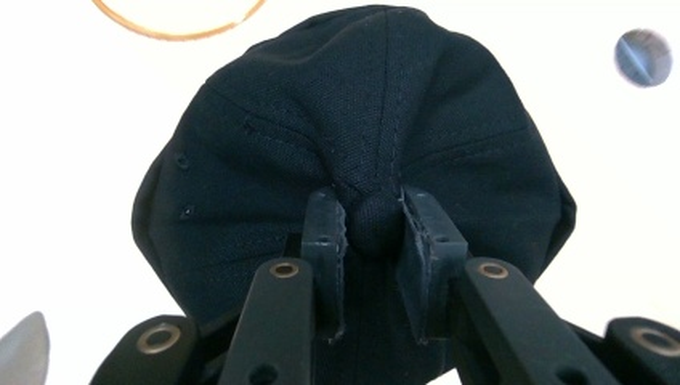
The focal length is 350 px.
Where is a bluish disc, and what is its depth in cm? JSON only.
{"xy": [642, 56], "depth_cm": 28.3}
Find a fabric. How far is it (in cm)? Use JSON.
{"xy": [361, 121], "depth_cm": 10.6}
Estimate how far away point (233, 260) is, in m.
0.12
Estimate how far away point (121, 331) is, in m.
0.24
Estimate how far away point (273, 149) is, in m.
0.12
